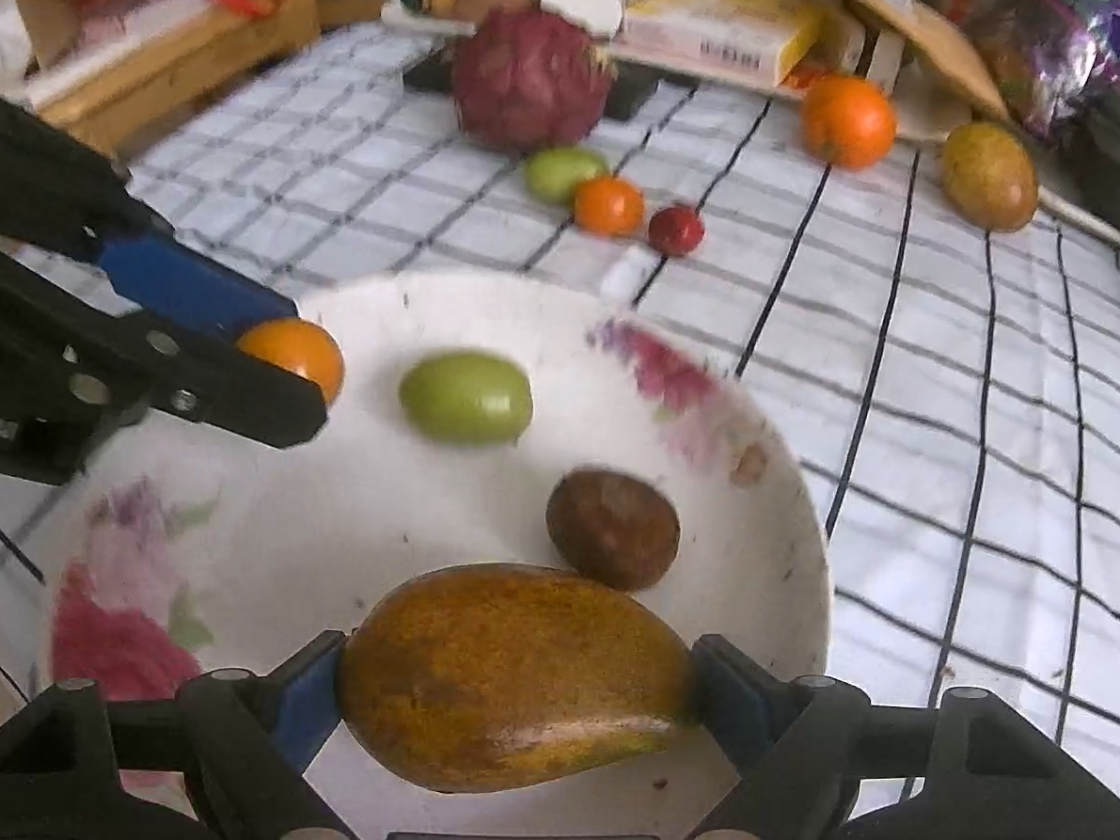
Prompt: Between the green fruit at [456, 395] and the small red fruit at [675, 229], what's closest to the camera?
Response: The green fruit, by the look of it.

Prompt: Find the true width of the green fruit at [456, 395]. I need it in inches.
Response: It measures about 1.1 inches.

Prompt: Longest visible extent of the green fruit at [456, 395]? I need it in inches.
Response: My estimate is 1.5 inches.

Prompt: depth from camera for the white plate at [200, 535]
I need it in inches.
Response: Roughly 7.7 inches.

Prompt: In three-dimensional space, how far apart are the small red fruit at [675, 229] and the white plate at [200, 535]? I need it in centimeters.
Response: Just about 21.0 centimeters.

